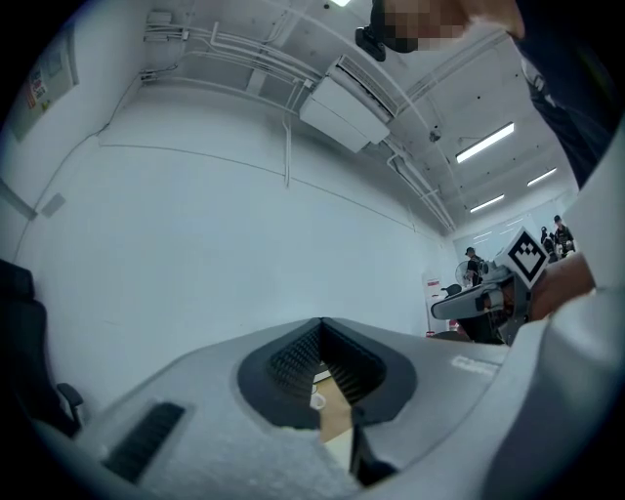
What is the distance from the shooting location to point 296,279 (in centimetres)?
98.2

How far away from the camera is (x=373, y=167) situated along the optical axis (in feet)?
7.864

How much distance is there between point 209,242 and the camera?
0.736 meters

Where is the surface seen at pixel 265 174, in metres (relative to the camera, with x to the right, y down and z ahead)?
(-0.419, -0.599, 1.089)

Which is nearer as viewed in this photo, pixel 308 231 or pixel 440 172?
pixel 308 231

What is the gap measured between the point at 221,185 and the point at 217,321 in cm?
85.8

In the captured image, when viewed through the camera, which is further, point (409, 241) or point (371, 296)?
point (409, 241)

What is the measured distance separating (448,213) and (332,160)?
4.123 m

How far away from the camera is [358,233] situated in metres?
1.536

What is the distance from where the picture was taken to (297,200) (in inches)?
47.11

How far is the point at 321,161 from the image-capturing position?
5.151 ft

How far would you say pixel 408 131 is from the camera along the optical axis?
1.898m

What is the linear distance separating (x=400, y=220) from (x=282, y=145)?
215.6 centimetres

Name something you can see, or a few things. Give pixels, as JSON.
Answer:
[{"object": "board", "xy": [336, 448]}]

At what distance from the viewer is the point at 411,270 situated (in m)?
2.064

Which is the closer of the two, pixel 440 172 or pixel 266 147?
pixel 266 147

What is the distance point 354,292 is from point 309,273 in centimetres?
47.9

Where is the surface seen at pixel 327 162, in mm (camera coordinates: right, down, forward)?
(130, -1029, 1627)
